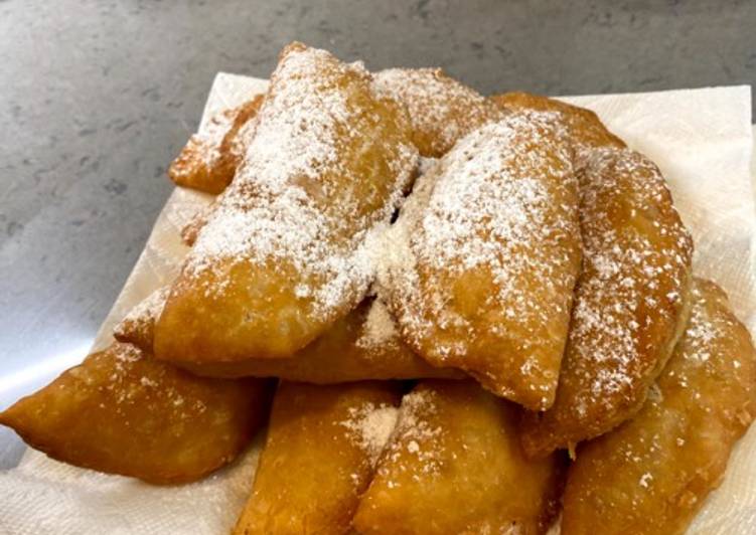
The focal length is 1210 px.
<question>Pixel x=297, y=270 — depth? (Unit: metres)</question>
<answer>0.414 metres</answer>
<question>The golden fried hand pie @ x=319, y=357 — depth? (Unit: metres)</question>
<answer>0.434 metres</answer>
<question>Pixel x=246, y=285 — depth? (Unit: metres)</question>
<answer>0.408 metres</answer>
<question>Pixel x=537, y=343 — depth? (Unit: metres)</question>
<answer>0.393 metres</answer>
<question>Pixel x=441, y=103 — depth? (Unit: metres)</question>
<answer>0.518 metres</answer>
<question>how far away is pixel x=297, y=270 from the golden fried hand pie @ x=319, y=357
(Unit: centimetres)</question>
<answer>3.8 centimetres</answer>
